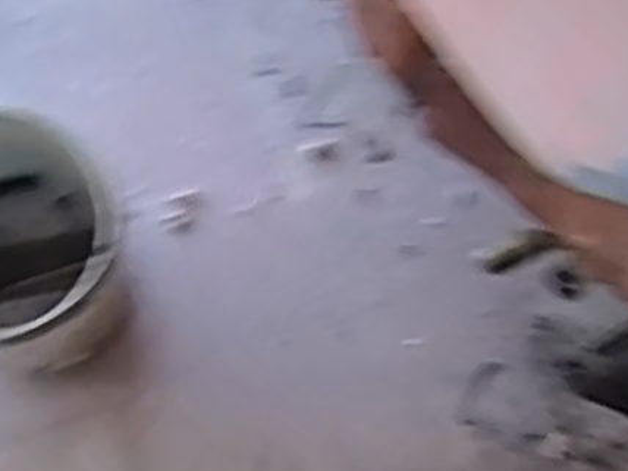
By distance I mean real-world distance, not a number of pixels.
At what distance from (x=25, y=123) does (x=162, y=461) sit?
0.50m

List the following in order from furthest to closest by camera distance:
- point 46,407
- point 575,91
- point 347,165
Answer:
point 347,165
point 46,407
point 575,91

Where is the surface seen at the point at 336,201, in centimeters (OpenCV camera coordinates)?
(3.4, -5.1, 154.9)

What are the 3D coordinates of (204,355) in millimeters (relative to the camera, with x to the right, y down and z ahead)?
(-157, 173, 1444)

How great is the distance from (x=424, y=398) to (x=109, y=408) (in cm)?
44.8

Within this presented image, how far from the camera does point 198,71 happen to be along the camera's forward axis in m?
1.61

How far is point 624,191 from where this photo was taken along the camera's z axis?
0.70 metres

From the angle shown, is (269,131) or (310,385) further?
(269,131)

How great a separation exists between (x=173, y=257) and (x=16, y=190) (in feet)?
0.84

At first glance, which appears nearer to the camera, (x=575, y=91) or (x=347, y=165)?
(x=575, y=91)

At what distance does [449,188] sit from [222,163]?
352 millimetres

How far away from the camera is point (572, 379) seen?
3.836 ft

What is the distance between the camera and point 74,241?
1.44 meters

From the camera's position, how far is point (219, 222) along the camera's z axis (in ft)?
5.07

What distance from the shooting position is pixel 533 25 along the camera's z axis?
0.69 metres

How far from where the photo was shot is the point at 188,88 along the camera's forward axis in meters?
1.60

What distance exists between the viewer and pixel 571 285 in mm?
1195

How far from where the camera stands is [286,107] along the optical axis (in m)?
1.61

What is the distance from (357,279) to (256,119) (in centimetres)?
31.2

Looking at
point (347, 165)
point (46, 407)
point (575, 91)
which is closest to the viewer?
point (575, 91)

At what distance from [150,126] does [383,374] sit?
0.52 metres

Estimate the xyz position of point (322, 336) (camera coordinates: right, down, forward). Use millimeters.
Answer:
(11, 148, 1481)

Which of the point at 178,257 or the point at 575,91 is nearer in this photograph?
the point at 575,91
